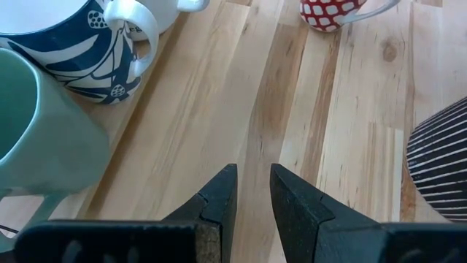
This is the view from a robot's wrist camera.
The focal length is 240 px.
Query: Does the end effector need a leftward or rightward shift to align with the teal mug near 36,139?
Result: left
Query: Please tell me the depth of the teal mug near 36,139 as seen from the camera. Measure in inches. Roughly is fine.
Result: about 5 inches
